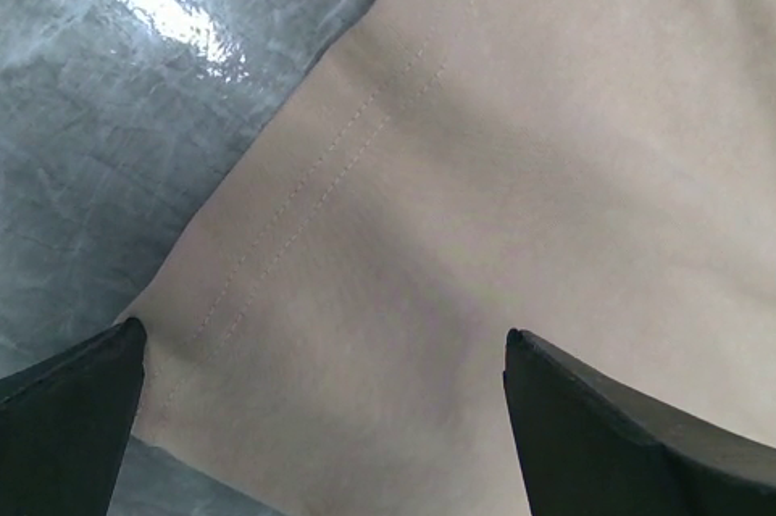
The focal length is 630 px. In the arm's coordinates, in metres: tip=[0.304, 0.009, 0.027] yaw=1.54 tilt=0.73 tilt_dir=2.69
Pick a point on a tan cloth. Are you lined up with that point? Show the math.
Tan cloth: at (583, 133)
Going straight down, the gripper lands at: (300, 317)
Error right in the image ≈ 0.081 m
Error up in the image ≈ 0.048 m
Image right, in the arm's axes = (cos(yaw), sin(yaw)) = (cos(1.54), sin(1.54)) = (0.031, 1.000)
Image up, in the arm's axes = (-sin(yaw), cos(yaw)) = (-1.000, 0.031)
Move = error right * image right + error up * image up = 0.081 * (0.031, 1.000) + 0.048 * (-1.000, 0.031) = (-0.045, 0.082) m
New position = tip + move = (0.304, 0.009) + (-0.045, 0.082) = (0.259, 0.091) m
Distance to move = sqrt((-0.045)^2 + 0.082^2) = 0.094 m
Lined up (within 0.02 m)? 0.094 >= 0.02, so no
